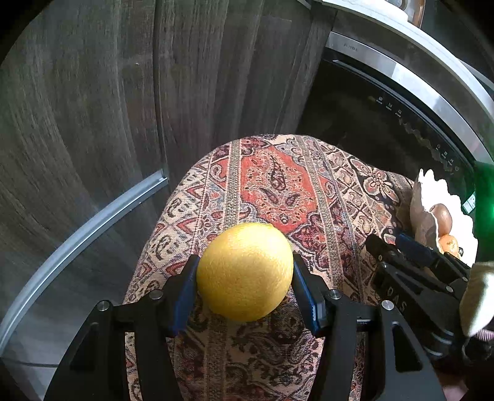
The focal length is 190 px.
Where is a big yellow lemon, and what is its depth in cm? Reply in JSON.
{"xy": [244, 271], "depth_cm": 8.6}
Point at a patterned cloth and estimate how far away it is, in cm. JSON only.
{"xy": [272, 185], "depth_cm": 21.2}
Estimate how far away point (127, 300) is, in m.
0.13
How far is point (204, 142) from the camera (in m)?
0.31
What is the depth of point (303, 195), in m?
0.21
